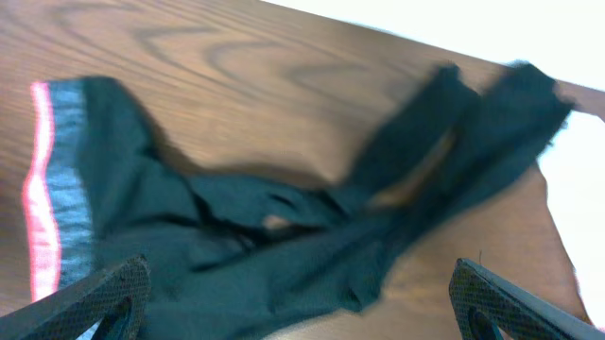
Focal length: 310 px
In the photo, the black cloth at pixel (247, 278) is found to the left of the gripper.
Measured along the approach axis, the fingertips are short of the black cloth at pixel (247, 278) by 16.3 centimeters.
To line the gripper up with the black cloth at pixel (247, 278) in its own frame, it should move 5.4 centimeters left and 15.7 centimeters down.
